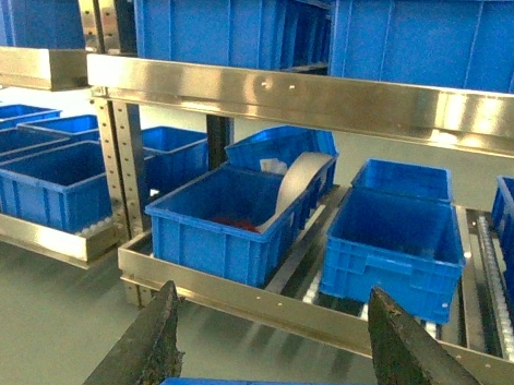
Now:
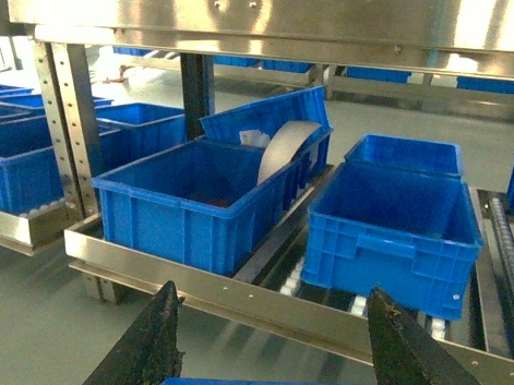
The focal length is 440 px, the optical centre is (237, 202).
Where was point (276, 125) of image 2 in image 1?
[292, 155]
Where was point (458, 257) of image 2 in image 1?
[446, 274]
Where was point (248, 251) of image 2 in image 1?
[274, 266]
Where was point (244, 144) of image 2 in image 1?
[264, 171]
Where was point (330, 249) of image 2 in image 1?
[343, 266]
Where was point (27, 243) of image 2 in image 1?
[83, 258]
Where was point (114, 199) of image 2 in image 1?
[164, 224]
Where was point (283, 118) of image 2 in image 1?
[298, 149]
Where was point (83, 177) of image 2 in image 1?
[131, 202]
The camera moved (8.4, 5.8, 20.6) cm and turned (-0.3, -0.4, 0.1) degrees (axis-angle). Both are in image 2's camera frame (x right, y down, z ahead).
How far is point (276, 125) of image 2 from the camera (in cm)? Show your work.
Match in image 1: (292, 155)
Lens distortion: small
Without the rotation = (292, 155) rotated by (0.3, 0.4, -0.1) degrees = (295, 153)
Shift in y = 153 - 125 = 28 px
Pixels from centre = 153 - 202 = -49 px
Depth = (focal length × move down - pixels from centre × move ahead) / shift = (440 × 5.8 - (-49) × 20.6) / 28 = (2552 - (-1009.4)) / 28 = 3561.4 / 28 = 127.2 cm
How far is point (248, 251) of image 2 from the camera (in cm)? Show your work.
Match in image 1: (274, 266)
Lens distortion: small
Without the rotation = (274, 266) rotated by (0.3, 0.4, -0.1) degrees = (277, 264)
Shift in x = 277 - 248 = 29 px
Pixels from centre = 277 - 237 = 40 px
Depth = (focal length × move right - pixels from centre × move ahead) / shift = (440 × 8.4 - 40 × 20.6) / 29 = (3696 - 824) / 29 = 2872 / 29 = 99.0 cm
